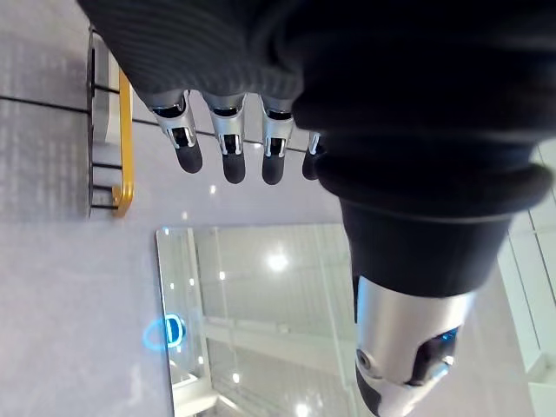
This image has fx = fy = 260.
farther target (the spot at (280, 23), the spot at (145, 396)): the spot at (145, 396)
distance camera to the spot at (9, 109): 37 centimetres
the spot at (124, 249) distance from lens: 40 centimetres
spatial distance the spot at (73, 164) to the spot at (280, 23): 47 centimetres
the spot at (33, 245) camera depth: 34 centimetres
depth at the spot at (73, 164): 39 centimetres
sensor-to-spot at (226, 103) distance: 13 centimetres
